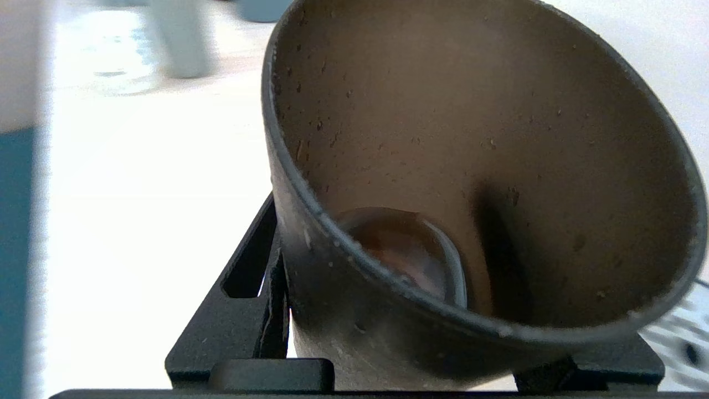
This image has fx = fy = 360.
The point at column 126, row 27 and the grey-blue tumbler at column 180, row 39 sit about 61 millimetres from each other.
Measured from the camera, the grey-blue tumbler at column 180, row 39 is 467 millimetres away.
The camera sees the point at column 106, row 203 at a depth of 341 millimetres.
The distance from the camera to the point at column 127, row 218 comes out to 329 millimetres.
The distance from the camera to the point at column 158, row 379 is 235 millimetres.
